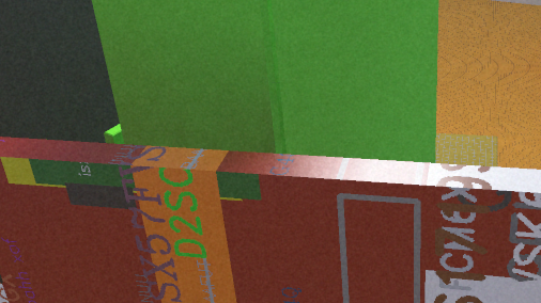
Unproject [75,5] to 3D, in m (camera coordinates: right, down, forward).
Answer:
(-0.224, -0.169, 0.822)

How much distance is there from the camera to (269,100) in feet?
1.55

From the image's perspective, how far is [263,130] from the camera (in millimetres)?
491

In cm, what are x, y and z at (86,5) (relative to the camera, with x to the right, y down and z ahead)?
(-21.5, -17.1, 83.1)

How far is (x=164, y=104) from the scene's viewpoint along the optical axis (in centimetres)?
54.5

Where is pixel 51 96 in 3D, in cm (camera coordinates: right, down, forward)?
(-25.4, -6.5, 84.0)

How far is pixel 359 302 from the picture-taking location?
1.233 ft

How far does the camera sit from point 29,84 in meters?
0.82

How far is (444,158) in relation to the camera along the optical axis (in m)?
1.12

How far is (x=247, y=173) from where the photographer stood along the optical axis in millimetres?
351

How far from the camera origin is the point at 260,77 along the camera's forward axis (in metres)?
0.47

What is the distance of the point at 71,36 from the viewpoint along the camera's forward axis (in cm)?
83.1
